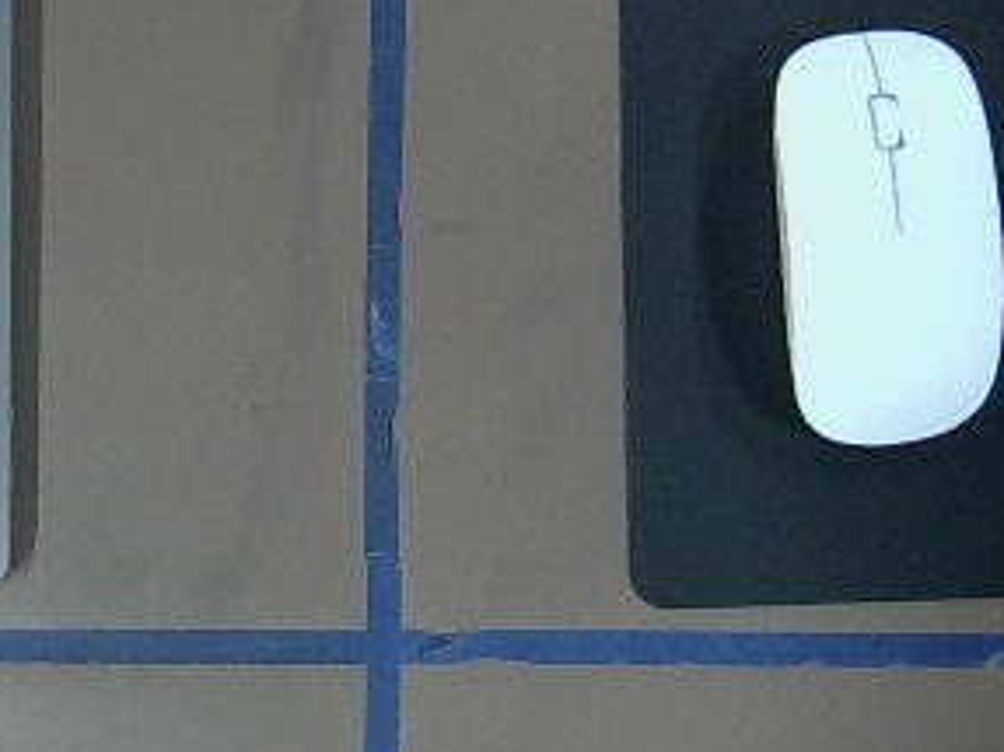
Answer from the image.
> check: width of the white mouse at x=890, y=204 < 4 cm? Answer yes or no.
no
